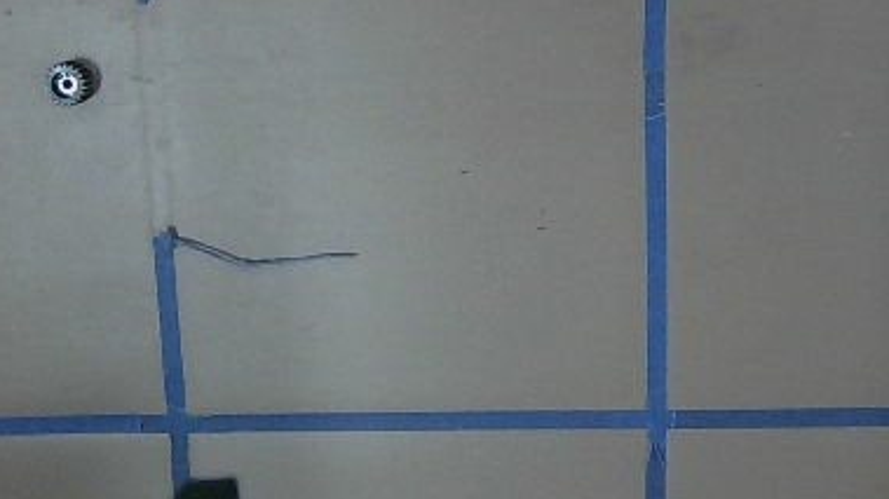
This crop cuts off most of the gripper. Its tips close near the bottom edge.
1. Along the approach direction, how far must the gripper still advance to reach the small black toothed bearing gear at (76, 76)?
38 cm in the pointing direction.
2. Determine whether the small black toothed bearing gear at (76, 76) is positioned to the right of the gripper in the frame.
no
